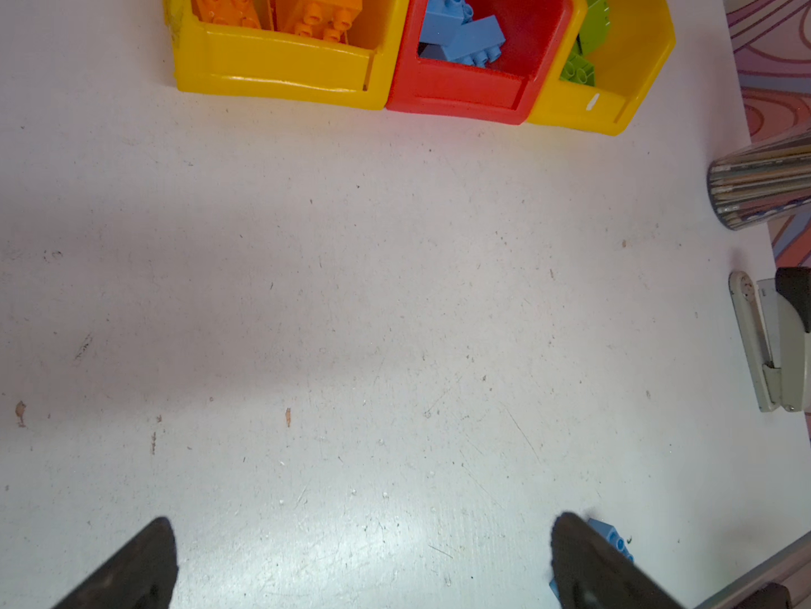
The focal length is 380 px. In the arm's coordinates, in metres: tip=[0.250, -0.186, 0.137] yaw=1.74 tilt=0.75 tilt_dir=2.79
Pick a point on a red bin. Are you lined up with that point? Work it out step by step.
Red bin: at (434, 88)
Where the gripper would land if lowered vertically: (261, 462)
Gap right in the image ≈ 0.094 m
Gap up in the image ≈ 0.216 m
Image right, in the arm's axes = (cos(yaw), sin(yaw)) = (cos(1.74), sin(1.74)) = (-0.168, 0.986)
Image up, in the arm's axes = (-sin(yaw), cos(yaw)) = (-0.986, -0.168)
Move = gap right × image right + gap up × image up = 0.094 × (-0.168, 0.986) + 0.216 × (-0.986, -0.168) = (-0.229, 0.056) m
Goal = tip + move = (0.250, -0.186) + (-0.229, 0.056) = (0.021, -0.130) m
Distance to move = √((-0.229)² + 0.056²) = 0.236 m
Lined up (within 0.02 m)? 0.236 ≥ 0.02, so no
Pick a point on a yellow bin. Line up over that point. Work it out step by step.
Yellow bin: at (229, 60)
Where the gripper would land if lowered vertically: (261, 462)
Gap right in the image ≈ -0.030 m
Gap up in the image ≈ 0.192 m
Image right, in the arm's axes = (cos(yaw), sin(yaw)) = (cos(1.74), sin(1.74)) = (-0.168, 0.986)
Image up, in the arm's axes = (-sin(yaw), cos(yaw)) = (-0.986, -0.168)
Move = gap right × image right + gap up × image up = -0.030 × (-0.168, 0.986) + 0.192 × (-0.986, -0.168) = (-0.184, -0.062) m
Goal = tip + move = (0.250, -0.186) + (-0.184, -0.062) = (0.066, -0.248) m
Distance to move = √((-0.184)² + (-0.062)²) = 0.194 m
Lined up before moving (within 0.02 m)? 0.194 ≥ 0.02, so no
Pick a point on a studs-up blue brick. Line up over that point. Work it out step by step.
Studs-up blue brick: at (479, 38)
Where the gripper would land if lowered vertically: (261, 462)
Gap right in the image ≈ 0.135 m
Gap up in the image ≈ 0.267 m
Image right, in the arm's axes = (cos(yaw), sin(yaw)) = (cos(1.74), sin(1.74)) = (-0.168, 0.986)
Image up, in the arm's axes = (-sin(yaw), cos(yaw)) = (-0.986, -0.168)
Move = gap right × image right + gap up × image up = 0.135 × (-0.168, 0.986) + 0.267 × (-0.986, -0.168) = (-0.286, 0.088) m
Goal = tip + move = (0.250, -0.186) + (-0.286, 0.088) = (-0.036, -0.098) m
Distance to move = √((-0.286)² + 0.088²) = 0.299 m
Lined up before moving (within 0.02 m)? 0.299 ≥ 0.02, so no
